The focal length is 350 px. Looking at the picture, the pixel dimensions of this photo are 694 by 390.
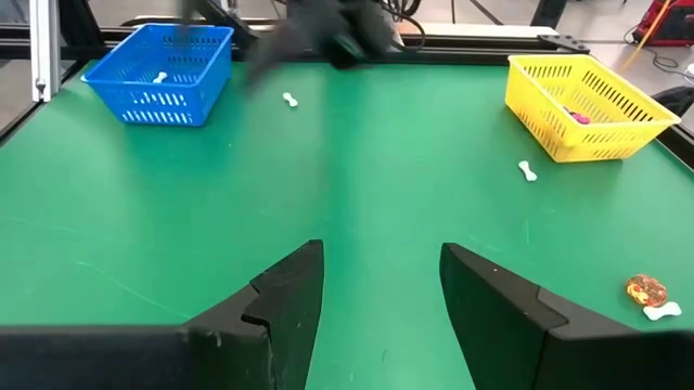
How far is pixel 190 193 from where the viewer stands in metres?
0.313

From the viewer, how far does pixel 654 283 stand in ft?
0.846

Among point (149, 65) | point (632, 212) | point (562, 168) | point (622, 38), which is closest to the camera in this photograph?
point (632, 212)

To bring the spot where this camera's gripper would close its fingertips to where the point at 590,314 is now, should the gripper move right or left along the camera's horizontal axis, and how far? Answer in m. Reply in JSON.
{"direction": "right", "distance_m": 0.033}

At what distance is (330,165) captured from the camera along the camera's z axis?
353 mm

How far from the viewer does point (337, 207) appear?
1.021 feet

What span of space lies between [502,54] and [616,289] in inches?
15.57

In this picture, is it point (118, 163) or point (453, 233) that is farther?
point (118, 163)

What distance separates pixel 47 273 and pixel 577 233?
41.8 cm

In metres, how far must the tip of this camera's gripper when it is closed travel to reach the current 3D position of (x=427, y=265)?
0.172

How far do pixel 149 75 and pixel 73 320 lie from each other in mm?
315

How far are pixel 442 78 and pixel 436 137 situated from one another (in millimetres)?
148

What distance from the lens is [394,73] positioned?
1.668ft

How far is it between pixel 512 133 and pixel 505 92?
0.230 ft

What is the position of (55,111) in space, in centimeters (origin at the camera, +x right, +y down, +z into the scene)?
(-33.5, -9.7, 39.3)

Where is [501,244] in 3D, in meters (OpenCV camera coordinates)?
(0.124, 0.039, 0.290)

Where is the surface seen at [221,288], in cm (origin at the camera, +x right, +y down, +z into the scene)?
(-9.1, 6.5, 24.7)

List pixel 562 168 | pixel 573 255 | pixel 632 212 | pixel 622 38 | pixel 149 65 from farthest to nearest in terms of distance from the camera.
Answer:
1. pixel 622 38
2. pixel 149 65
3. pixel 562 168
4. pixel 632 212
5. pixel 573 255

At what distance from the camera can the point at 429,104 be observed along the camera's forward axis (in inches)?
17.59

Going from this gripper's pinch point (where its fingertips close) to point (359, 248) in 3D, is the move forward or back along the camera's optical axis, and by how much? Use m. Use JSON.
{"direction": "forward", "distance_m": 0.170}

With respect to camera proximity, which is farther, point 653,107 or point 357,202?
point 653,107

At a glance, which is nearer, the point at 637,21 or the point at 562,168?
the point at 562,168

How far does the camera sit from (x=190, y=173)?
13.07 inches

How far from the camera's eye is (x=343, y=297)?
0.248 metres

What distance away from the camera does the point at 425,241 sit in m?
0.289

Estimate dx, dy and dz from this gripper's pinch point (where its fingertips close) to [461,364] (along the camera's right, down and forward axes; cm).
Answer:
(5.8, 8.6, 10.9)

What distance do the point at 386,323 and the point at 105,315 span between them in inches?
7.26
